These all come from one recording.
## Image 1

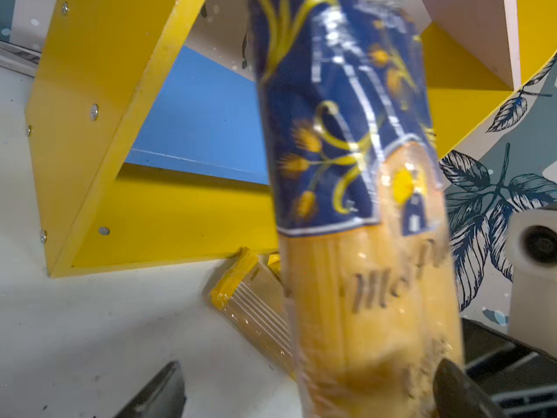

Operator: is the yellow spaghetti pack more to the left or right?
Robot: right
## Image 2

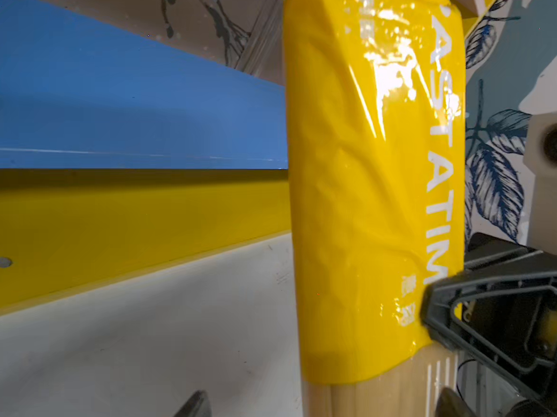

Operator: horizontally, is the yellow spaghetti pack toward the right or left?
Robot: right
